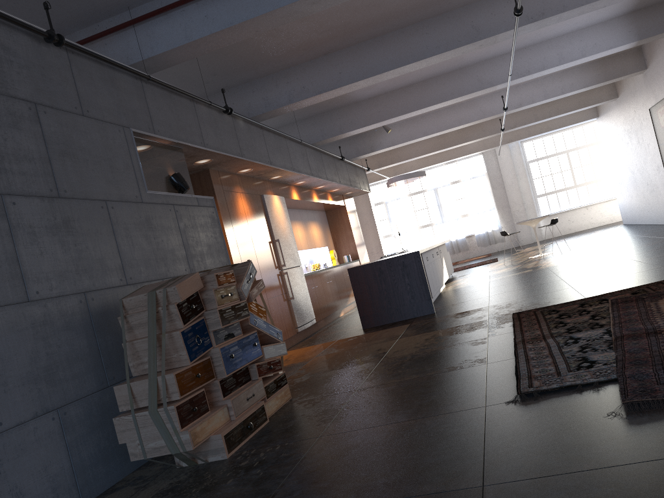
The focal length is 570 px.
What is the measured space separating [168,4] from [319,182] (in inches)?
236

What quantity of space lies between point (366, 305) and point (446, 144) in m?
8.85

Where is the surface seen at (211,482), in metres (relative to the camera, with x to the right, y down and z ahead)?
(-0.86, 1.32, 3.43)

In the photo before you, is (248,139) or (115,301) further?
(248,139)

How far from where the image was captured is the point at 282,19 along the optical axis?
549 centimetres

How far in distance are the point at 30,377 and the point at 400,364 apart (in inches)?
122

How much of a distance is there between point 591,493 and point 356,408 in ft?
7.54

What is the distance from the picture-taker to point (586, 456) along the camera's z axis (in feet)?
8.15

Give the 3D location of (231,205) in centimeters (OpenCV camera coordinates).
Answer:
(-173, -77, 798)

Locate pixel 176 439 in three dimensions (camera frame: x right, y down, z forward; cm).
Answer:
(-114, 113, 365)

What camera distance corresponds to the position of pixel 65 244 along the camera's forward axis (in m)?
4.03

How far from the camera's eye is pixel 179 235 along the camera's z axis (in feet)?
18.1

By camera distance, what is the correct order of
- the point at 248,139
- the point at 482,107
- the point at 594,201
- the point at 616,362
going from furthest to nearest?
1. the point at 594,201
2. the point at 482,107
3. the point at 248,139
4. the point at 616,362

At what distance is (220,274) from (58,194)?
1266 millimetres

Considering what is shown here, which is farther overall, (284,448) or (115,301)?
(115,301)

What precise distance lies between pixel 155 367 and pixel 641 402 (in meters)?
2.89

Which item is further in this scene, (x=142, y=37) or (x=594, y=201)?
(x=594, y=201)

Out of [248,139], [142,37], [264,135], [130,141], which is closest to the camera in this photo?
[130,141]

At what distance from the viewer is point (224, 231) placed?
24.9 ft

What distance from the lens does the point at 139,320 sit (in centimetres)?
401

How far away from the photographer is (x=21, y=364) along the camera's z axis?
3.43 m

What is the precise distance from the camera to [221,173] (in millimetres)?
7920

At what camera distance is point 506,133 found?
18656 millimetres
